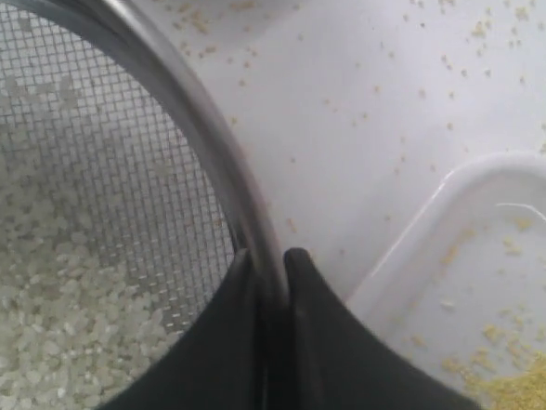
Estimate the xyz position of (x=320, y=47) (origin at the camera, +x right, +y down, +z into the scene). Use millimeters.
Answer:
(15, -50, 145)

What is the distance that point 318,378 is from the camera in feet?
0.217

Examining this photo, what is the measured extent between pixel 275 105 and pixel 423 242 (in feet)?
0.214

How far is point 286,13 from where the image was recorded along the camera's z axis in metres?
0.144

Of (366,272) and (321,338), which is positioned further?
(366,272)

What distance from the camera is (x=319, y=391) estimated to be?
0.064 meters

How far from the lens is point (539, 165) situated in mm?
152

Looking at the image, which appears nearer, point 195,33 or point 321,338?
point 321,338

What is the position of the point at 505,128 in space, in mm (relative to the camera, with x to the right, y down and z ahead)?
(76, -25, 151)

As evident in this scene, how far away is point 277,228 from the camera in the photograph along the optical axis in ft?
0.478

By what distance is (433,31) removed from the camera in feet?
0.485

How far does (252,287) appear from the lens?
9.7cm

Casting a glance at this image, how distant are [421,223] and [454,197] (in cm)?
1.4

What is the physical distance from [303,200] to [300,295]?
0.060 meters

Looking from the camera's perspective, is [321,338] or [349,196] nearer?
[321,338]

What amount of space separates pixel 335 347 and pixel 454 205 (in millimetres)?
95

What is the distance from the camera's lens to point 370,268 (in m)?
0.149

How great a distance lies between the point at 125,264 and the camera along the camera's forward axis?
0.134 m

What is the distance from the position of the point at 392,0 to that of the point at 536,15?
0.049m

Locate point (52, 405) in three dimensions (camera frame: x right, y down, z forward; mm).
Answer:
(-64, 58, 135)

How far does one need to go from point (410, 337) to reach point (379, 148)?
6.2 cm
